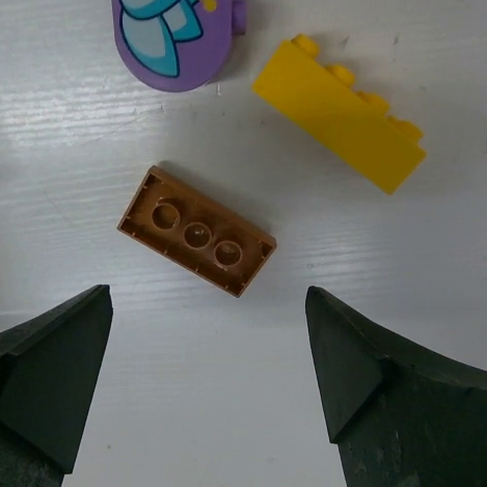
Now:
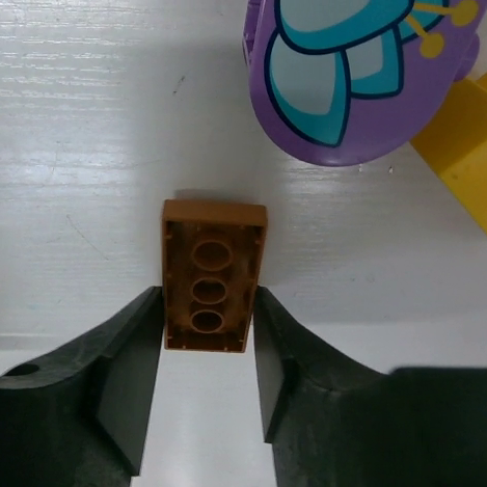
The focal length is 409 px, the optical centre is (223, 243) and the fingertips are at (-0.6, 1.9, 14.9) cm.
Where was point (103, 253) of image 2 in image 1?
[73, 222]
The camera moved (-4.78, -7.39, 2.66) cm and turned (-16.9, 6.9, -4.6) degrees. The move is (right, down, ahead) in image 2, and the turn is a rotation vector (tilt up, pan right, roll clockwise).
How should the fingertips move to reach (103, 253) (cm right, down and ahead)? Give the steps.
In image 1: (73, 222)
Lens distortion: small
Without the rotation = (73, 222) rotated by (16.9, -6.9, 4.6) degrees = (9, 74)
Shift in y = 74 − 253 = -179 px
Pixels from centre = 74 − 243 = -169 px
Depth = (focal length × move down − pixels from centre × move ahead) ÷ shift = (409 × (-7.39) − (-169) × 2.66) ÷ (-179) = (-3022.51 − (-449.54)) ÷ (-179) = -2572.97 ÷ (-179) = 14.4 cm
Right of the camera = (x − centre x) × depth ÷ focal length = (103 − 223) × 14.4 ÷ 409 = -4.2 cm
Down from the camera = (y − centre y) × depth ÷ focal length = (253 − 243) × 14.4 ÷ 409 = 0.4 cm
From the fingertips = (right, down, depth) − fingertips = (-4.2, 0.4, 14.4) − (-0.6, 1.9, 14.9) = (-3.6, -1.5, -0.5) cm
If I closed now, would that point be between the fingertips? maybe
